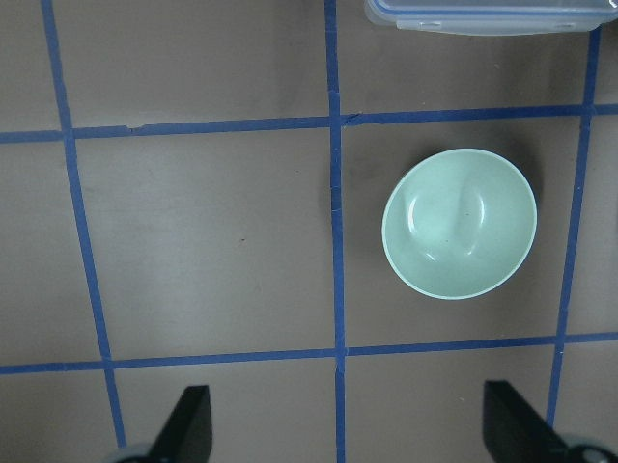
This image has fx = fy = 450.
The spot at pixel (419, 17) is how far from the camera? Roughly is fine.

0.32m

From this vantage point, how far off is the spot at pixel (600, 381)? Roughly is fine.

0.50m

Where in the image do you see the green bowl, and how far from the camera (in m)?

(458, 222), 0.44m

